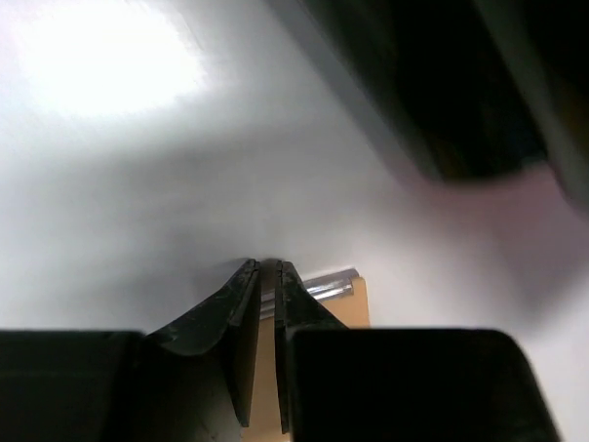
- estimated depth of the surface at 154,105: 4.9 in
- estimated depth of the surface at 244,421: 4.5 in
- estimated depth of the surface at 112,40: 4.6 in
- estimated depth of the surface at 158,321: 5.7 in
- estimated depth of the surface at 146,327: 5.7 in
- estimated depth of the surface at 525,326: 7.9 in
